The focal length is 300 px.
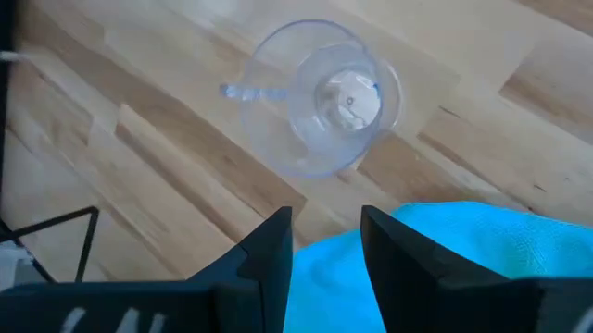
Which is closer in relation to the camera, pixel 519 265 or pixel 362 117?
pixel 519 265

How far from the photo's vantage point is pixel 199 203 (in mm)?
306

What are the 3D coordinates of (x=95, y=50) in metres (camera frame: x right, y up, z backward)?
(-0.229, 0.130, -0.329)

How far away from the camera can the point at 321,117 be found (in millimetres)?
230

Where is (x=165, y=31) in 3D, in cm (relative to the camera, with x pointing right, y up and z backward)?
(-13.0, 12.9, -28.2)

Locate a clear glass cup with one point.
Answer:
(326,97)

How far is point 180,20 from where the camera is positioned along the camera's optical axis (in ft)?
0.892

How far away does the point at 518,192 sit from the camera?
18.3cm

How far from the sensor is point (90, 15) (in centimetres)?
32.4

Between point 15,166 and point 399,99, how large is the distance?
0.586 meters

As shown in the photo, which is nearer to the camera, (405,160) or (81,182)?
(405,160)

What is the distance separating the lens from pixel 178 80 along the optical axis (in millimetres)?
287

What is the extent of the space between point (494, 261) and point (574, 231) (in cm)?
4.2

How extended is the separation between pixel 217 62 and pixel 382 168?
0.553ft

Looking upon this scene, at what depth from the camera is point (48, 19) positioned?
13.99 inches

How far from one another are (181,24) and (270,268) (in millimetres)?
279

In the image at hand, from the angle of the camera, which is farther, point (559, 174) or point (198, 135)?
point (198, 135)

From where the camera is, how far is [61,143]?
1.298ft
